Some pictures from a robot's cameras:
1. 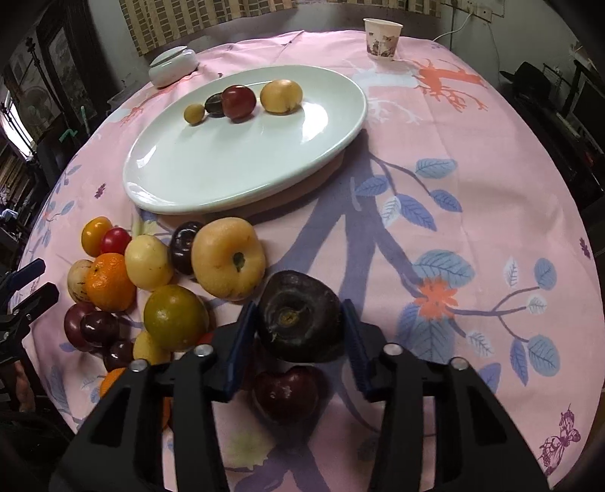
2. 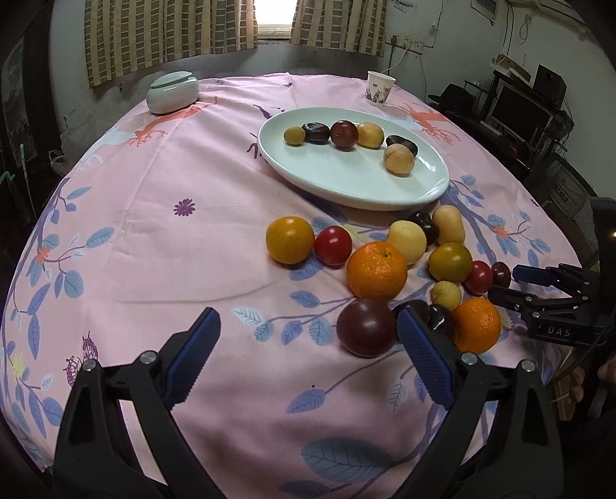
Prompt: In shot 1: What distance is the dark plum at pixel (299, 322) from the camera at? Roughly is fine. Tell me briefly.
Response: Somewhere near 106 millimeters.

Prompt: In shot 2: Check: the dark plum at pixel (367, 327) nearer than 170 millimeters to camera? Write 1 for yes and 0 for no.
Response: 1

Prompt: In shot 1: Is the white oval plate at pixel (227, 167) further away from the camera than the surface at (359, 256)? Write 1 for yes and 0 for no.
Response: 1

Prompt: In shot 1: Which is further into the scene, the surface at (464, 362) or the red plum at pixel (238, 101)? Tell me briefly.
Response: the red plum at pixel (238, 101)

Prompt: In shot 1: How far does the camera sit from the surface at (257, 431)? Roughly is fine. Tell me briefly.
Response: Roughly 97 millimeters.

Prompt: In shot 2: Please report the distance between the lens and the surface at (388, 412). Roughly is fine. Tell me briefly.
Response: Close to 112 millimeters.

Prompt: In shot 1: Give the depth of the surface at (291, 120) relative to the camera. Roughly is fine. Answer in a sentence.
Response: I'd estimate 211 millimeters.

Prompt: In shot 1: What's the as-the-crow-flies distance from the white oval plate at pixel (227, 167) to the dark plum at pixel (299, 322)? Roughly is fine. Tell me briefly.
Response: approx 150 millimeters

